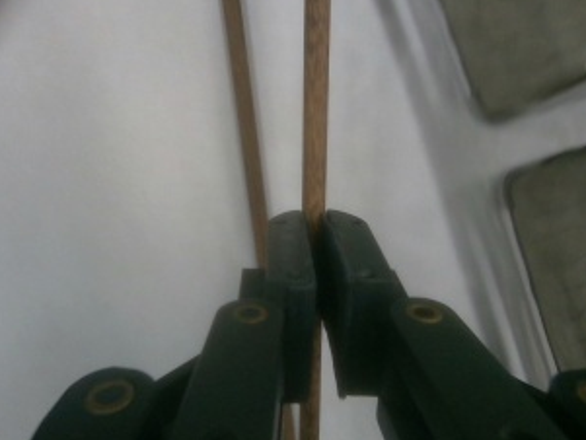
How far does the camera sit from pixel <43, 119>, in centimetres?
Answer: 14.2cm
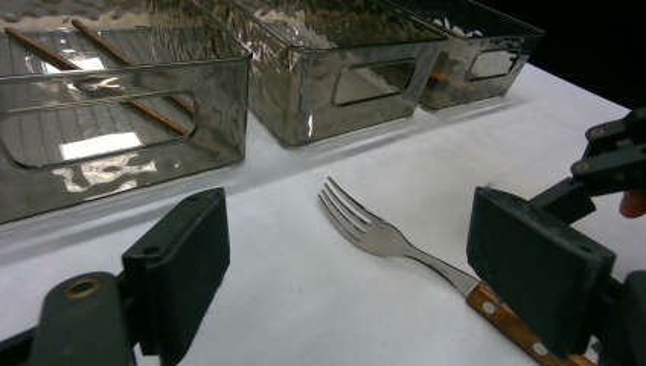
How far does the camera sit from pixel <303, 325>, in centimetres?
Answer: 15.2cm
